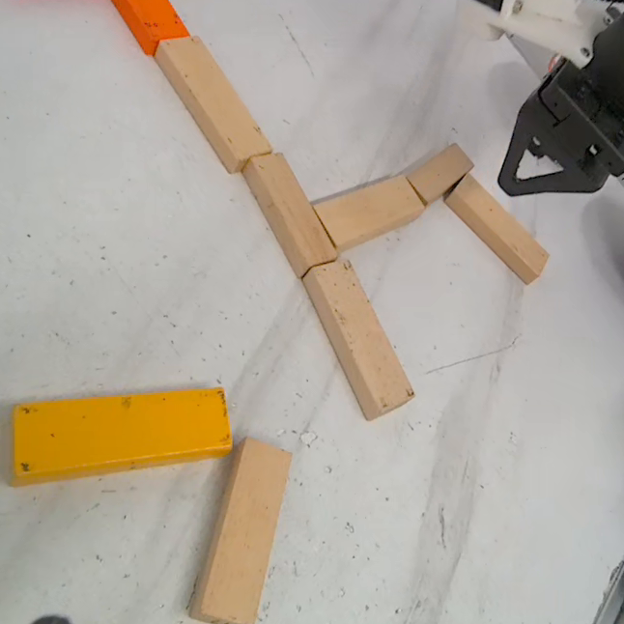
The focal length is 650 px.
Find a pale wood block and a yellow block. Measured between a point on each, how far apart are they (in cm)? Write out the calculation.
Pale wood block: pixel (232, 581), depth ≈ 27.9 cm
Yellow block: pixel (83, 436), depth ≈ 27.3 cm
Offset in the image plane ≈ 8.5 cm
Depth offset = 27.9 - 27.3 = 0.6 cm
Straight-line distance = √(offset in the image plane² + depth offset²) = √(8.5² + 0.6²) = 8.5 cm
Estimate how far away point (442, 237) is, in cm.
47.8
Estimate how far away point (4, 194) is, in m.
0.317
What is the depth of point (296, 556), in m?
0.312
